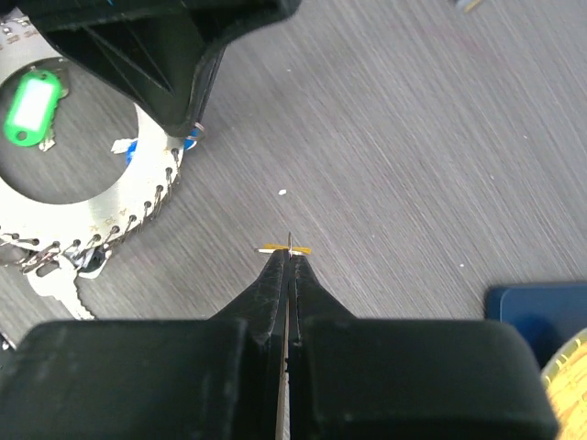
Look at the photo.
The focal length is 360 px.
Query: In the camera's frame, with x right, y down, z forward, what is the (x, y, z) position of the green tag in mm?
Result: -157, -63, 212
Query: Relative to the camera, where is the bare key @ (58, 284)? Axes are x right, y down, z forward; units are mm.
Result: -142, 39, 214
